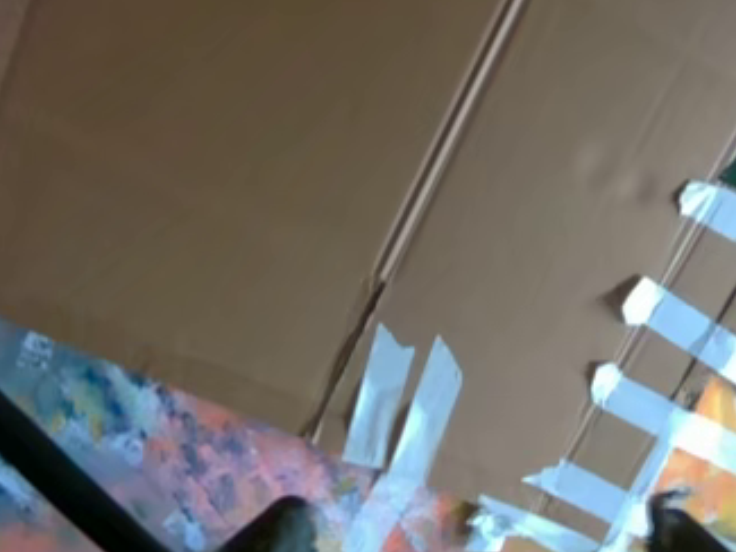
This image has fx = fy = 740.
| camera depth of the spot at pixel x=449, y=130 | 82 centimetres. |
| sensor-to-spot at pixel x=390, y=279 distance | 87 centimetres. |
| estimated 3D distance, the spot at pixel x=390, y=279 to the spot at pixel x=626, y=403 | 34 centimetres. |
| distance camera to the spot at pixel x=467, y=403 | 91 centimetres. |
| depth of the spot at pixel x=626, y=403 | 91 centimetres. |
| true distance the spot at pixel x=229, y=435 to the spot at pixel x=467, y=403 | 30 centimetres. |
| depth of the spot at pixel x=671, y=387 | 90 centimetres. |
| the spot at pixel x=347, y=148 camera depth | 83 centimetres. |
